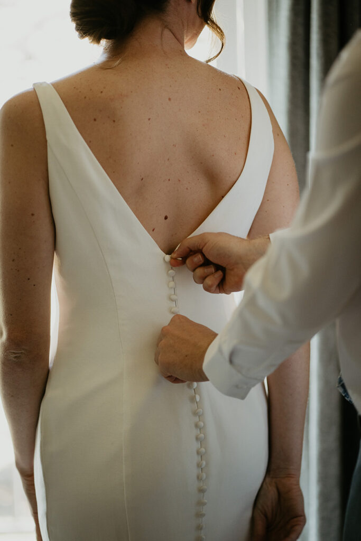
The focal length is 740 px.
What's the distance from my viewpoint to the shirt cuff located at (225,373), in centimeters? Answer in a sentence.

Relative to the camera, the shirt cuff located at (225,373) sits at a depth of 97.1 cm.

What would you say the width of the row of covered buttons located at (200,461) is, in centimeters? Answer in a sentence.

The physical width of the row of covered buttons located at (200,461) comes out to 1.0 cm.

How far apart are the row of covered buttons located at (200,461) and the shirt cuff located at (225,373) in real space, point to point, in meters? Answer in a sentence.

A straight line from the row of covered buttons located at (200,461) to the shirt cuff located at (225,373) would be 0.259 m long.

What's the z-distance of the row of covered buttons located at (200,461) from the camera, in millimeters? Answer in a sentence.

In camera coordinates, the row of covered buttons located at (200,461) has a depth of 1167 mm.

